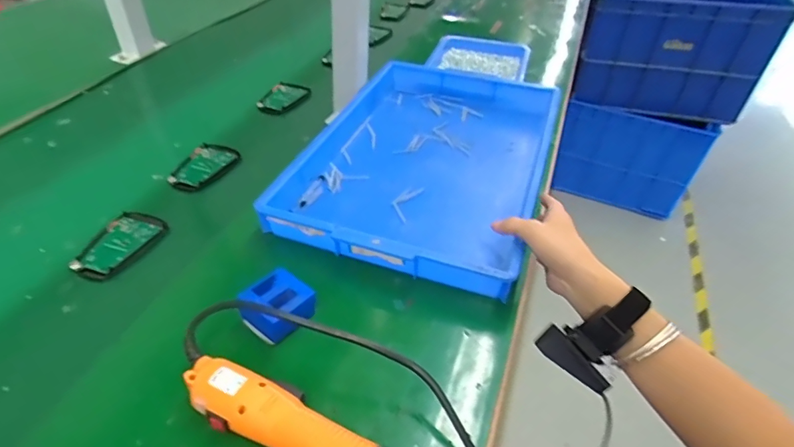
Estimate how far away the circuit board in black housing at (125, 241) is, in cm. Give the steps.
Edge pixels: (82, 277), (153, 215)
Physical size ≈ 10.3 cm
Size in the image = sqrt((153 - 82)^2 + (277 - 215)^2) = 94 px
Focal length ≈ 470 px
Depth = focal length * physical size / size in the image = 470 * 10.3 / 94 = 51.5 cm
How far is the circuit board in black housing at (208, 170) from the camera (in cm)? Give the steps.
Edge pixels: (177, 189), (227, 146)
Physical size ≈ 8.9 cm
Size in the image = sqrt((227 - 177)^2 + (189 - 146)^2) = 66 px
Depth = focal length * physical size / size in the image = 470 * 8.9 / 66 = 63.4 cm
